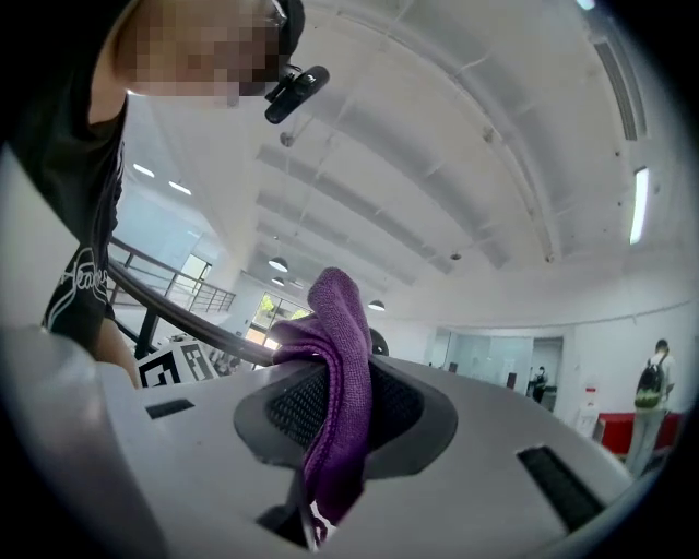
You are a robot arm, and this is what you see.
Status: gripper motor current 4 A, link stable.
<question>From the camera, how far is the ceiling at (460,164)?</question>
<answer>6.4 ft.</answer>
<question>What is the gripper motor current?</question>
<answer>4 A</answer>
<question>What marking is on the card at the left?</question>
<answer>It has a blocky black-and-white pattern, like a square visual marker.</answer>
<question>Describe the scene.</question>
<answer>A wide fisheye view shows a gripper holding a purple cloth inside a bright, white room with a high ceiling. Someone in a dark top leans in at the left, with their face blurred out. In the background are a railing, windows, hanging lamps and a person wearing a backpack at the right.</answer>
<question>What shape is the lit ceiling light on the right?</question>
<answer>A long, thin bar</answer>
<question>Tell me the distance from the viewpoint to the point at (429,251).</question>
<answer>14.0 ft.</answer>
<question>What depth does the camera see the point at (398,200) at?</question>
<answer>10.4 ft.</answer>
